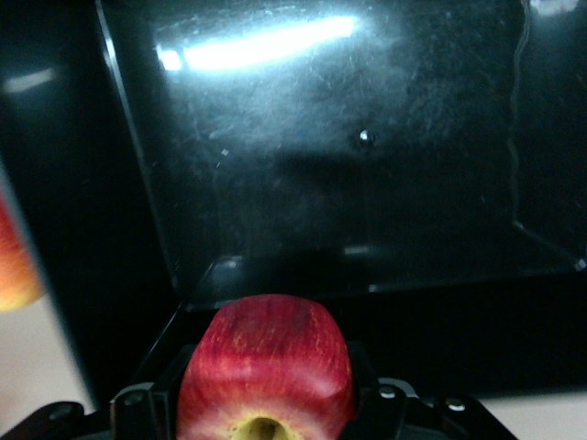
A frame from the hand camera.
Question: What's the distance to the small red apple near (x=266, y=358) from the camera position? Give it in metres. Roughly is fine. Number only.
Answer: 0.11

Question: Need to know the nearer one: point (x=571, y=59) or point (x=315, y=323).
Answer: point (x=315, y=323)

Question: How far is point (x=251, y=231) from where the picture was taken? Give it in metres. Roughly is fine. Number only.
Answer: 0.25

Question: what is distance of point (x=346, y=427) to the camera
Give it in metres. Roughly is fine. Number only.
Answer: 0.09

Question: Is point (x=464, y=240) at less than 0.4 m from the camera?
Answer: Yep

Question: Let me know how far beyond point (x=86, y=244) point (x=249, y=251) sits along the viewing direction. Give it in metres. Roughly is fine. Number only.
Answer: 0.07

